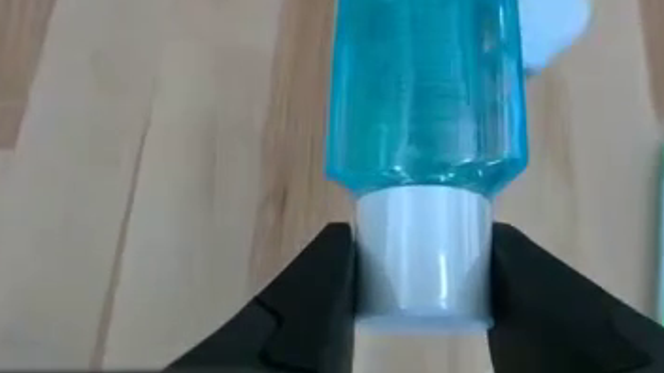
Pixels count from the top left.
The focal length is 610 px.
Query: distance from camera to the teal tube @ x=427, y=21?
Result: 0.101 m
Query: Depth reading at pixel x=517, y=245?
Result: 0.095 m
Query: How much distance lies between pixel x=419, y=129 and pixel x=304, y=187, point to point?
Result: 0.142 m
